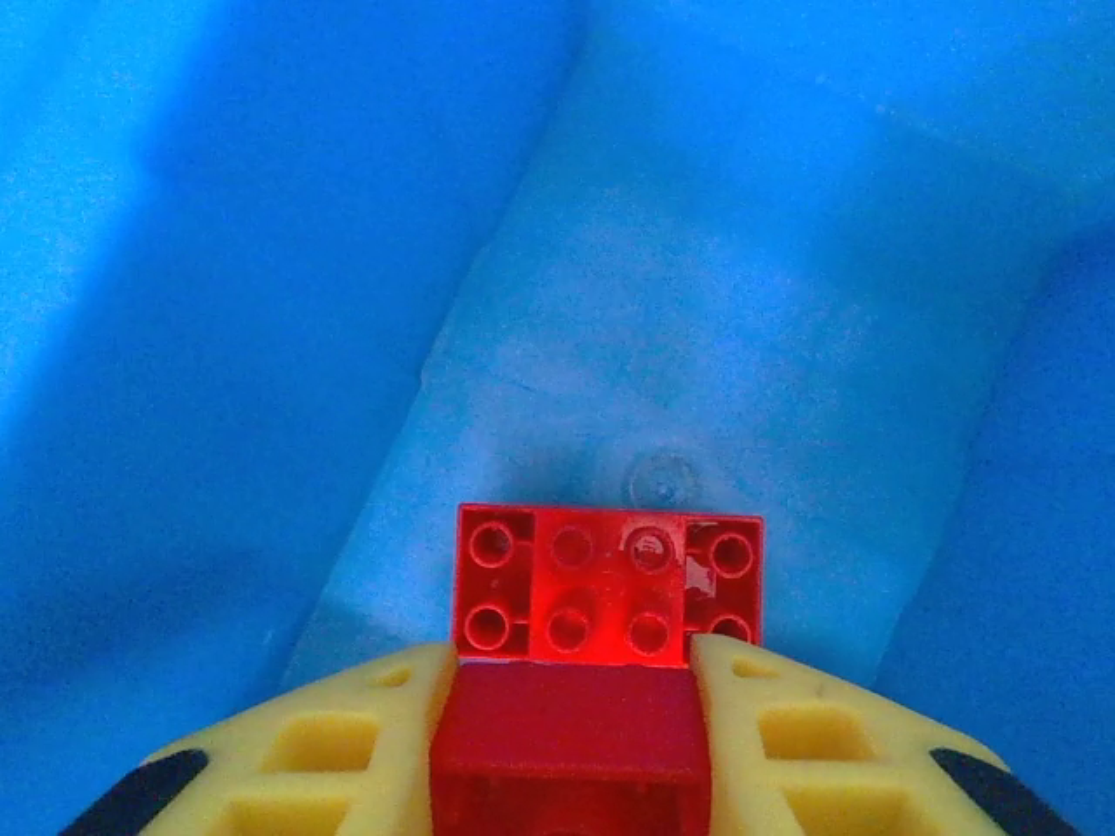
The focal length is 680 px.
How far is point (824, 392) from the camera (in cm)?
16.4
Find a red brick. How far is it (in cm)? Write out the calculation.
Location: (610, 584)
Edge pixels: (456, 580), (762, 594)
Size in pixels = √((762 - 456)² + (594 - 580)²) = 306 px
Physical size ≈ 6.3 cm
Distance = focal length · physical size / size in pixels = 680 · 6.3 / 306 = 14.0 cm
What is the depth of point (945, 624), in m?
0.14
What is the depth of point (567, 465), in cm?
16.2
